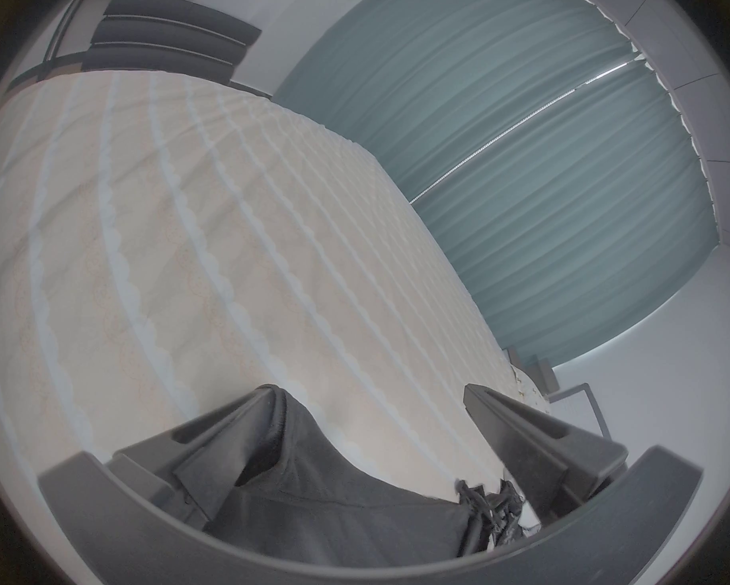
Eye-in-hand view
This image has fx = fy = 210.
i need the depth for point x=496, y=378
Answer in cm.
69.6

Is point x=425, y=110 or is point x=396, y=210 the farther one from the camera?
point x=425, y=110

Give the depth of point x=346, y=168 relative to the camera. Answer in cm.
56.9

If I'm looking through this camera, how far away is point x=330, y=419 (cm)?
18.0

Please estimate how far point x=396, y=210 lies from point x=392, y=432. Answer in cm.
70.4

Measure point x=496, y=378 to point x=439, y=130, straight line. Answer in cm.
140.2

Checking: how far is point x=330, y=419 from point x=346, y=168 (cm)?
63.2

